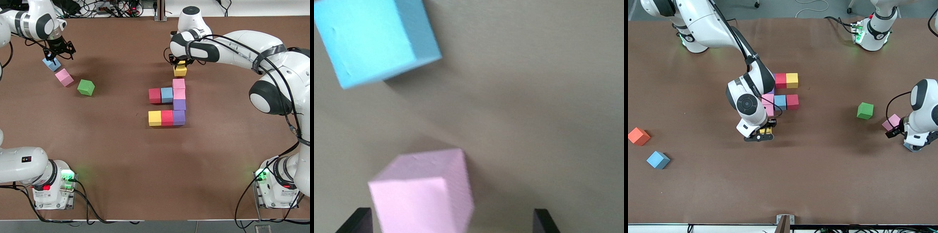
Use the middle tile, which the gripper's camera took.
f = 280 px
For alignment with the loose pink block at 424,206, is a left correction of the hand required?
Yep.
